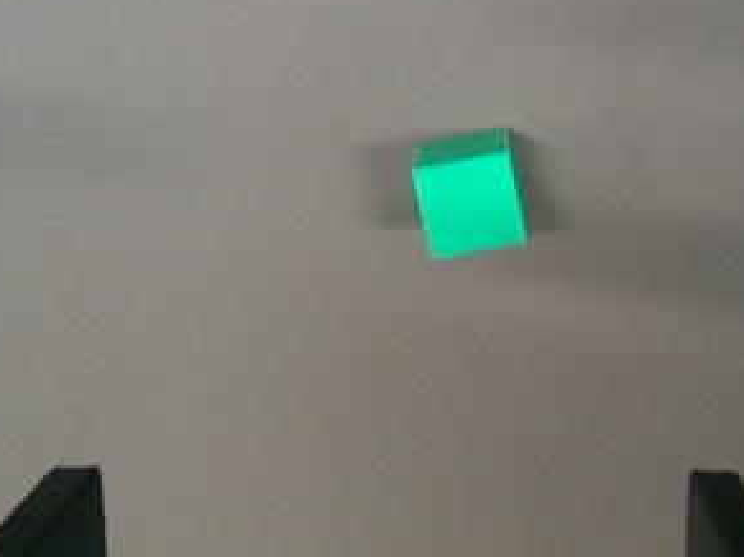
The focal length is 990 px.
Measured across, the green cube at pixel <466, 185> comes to 4 centimetres.
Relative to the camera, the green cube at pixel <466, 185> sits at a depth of 35 centimetres.
